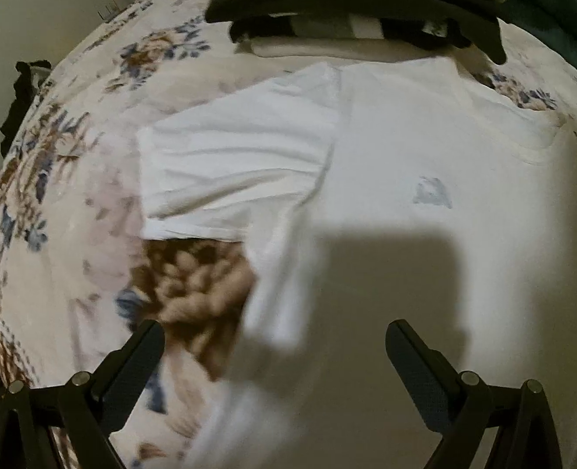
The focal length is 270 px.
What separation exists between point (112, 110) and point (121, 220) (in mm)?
194

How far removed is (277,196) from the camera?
0.685 feet

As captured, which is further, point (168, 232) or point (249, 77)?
point (249, 77)

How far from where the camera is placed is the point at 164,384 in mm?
176

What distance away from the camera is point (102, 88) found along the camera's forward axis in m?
0.322

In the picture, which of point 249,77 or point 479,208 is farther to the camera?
point 249,77

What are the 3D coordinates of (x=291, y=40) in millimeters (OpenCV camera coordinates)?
(7, -225, 253)

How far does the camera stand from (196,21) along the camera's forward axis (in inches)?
13.50

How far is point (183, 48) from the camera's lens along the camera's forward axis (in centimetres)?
31.2

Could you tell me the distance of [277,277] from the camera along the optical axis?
0.614 ft

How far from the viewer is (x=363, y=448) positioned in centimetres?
14.0

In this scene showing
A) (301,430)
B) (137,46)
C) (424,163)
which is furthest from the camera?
(137,46)

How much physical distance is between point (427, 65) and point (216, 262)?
0.303 m

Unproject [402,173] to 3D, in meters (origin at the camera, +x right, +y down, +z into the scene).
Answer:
(0.094, -0.050, 0.203)

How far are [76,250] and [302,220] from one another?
0.240 m

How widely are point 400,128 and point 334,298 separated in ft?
0.540

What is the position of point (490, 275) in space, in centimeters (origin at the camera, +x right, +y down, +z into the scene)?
(16.0, 3.0, 16.5)

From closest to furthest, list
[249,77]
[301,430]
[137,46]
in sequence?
[301,430]
[249,77]
[137,46]

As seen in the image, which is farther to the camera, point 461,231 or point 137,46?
point 137,46

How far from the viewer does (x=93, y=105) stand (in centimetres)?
30.8

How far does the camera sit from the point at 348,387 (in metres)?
0.157

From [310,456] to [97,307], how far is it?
0.225 m

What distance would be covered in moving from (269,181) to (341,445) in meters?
0.210
